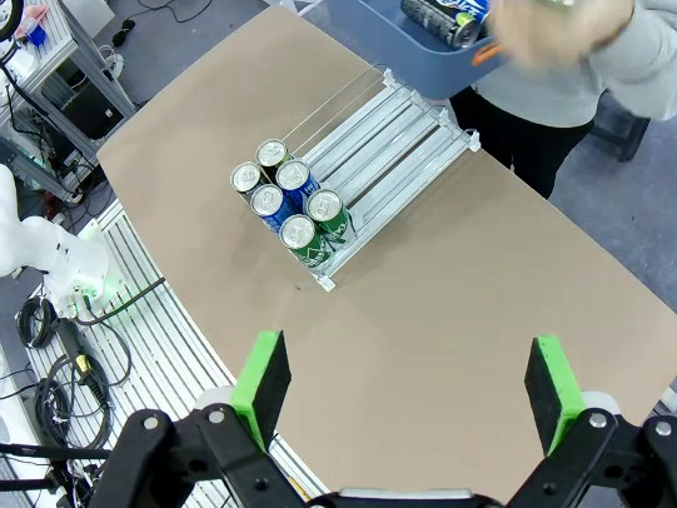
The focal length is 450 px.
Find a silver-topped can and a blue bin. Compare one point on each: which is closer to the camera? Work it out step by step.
Silver-topped can: at (302, 238), depth ≈ 62.4 cm
Blue bin: at (382, 25), depth ≈ 55.4 cm
Comparison: 55.4 < 62.4
Answer: blue bin
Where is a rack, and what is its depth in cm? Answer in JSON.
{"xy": [379, 148], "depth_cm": 82.4}
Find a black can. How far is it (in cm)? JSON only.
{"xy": [452, 25], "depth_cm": 56.5}
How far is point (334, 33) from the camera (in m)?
2.119
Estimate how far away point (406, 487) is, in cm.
60.7
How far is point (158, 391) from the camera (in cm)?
82.3
